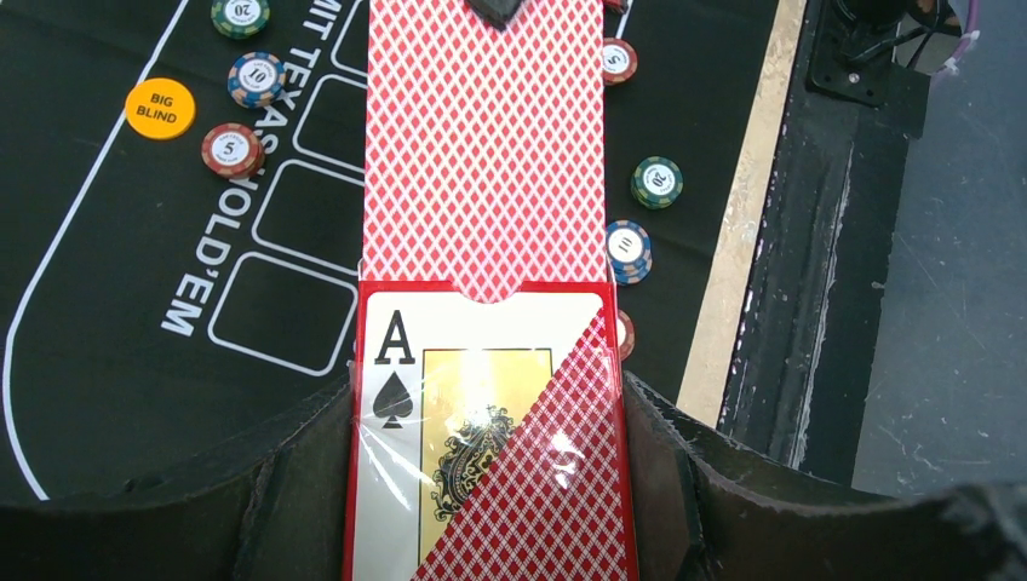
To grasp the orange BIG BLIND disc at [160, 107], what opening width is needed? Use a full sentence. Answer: The orange BIG BLIND disc at [160, 107] measures 5.3cm across.
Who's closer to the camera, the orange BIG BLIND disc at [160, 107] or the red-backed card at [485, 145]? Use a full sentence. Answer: Looking at the orange BIG BLIND disc at [160, 107] and the red-backed card at [485, 145], the camera sits closer to the red-backed card.
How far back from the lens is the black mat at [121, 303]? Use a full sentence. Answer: The black mat at [121, 303] appears at a camera distance of 37.1cm.
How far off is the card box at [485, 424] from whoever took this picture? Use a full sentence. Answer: The camera sees the card box at [485, 424] at a depth of 11.8cm.
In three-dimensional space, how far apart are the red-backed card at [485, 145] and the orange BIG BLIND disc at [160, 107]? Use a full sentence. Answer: The real-world distance between the red-backed card at [485, 145] and the orange BIG BLIND disc at [160, 107] is approximately 39.2cm.
